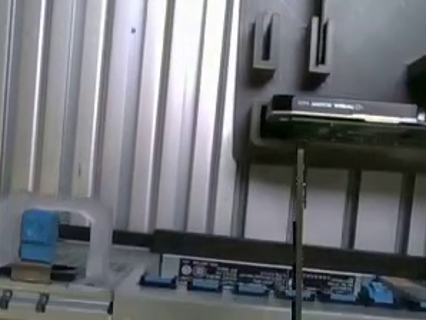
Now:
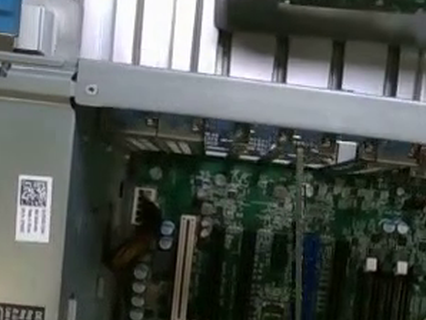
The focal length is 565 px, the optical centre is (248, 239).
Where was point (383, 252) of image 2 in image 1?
out of view
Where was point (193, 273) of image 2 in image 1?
out of view
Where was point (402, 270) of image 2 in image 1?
out of view
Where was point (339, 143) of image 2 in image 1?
out of view
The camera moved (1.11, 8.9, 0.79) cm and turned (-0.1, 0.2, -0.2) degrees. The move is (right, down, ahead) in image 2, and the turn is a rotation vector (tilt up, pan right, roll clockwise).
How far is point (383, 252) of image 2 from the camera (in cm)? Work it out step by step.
Match in image 1: out of view, so can't triangulate
Estimated depth ≈ 37.9 cm
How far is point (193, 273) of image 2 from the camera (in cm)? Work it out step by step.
Match in image 1: out of view, so can't triangulate
Estimated depth ≈ 37.2 cm
